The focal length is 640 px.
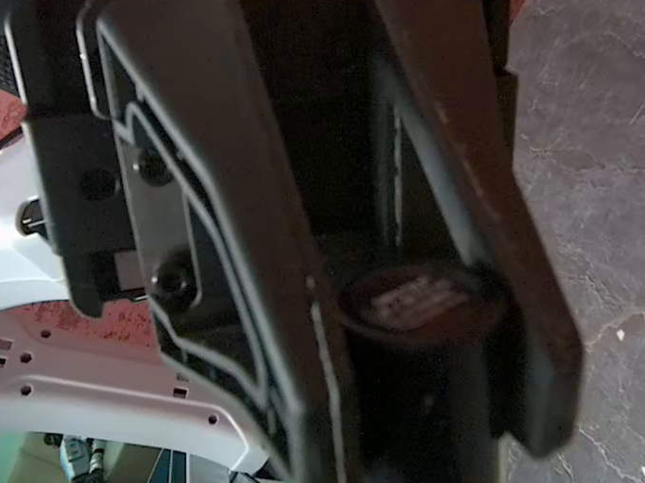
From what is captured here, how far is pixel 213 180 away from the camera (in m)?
0.083

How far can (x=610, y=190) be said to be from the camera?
43.7cm

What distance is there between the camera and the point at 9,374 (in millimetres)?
408

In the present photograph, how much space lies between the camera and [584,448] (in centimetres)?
39.3

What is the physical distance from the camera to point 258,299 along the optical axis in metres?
0.072

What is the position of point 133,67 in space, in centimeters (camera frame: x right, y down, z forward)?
(-2.7, -2.4, 10.0)

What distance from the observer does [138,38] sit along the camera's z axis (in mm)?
102

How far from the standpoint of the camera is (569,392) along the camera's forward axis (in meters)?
0.069

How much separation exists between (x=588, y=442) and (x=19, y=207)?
0.337 m

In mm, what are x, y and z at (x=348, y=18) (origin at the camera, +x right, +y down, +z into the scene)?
(6, -39, 120)

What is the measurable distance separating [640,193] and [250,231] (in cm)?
40.0

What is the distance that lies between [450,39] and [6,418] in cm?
38.3

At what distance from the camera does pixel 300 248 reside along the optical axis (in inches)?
2.96

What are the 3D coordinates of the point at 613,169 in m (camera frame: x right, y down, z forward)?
(0.213, -0.050, 0.438)

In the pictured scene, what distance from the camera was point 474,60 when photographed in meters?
0.103
